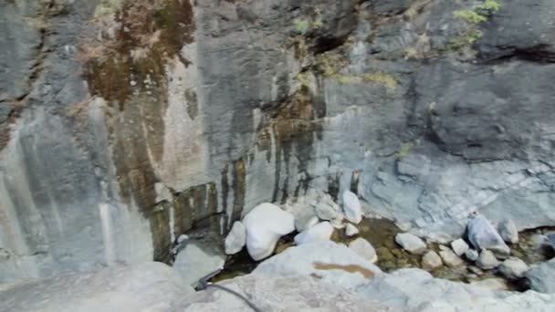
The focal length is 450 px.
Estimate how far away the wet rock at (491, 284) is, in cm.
402.3
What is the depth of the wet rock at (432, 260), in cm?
435.5
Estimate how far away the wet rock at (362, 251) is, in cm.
445.3
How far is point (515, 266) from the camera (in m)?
4.113
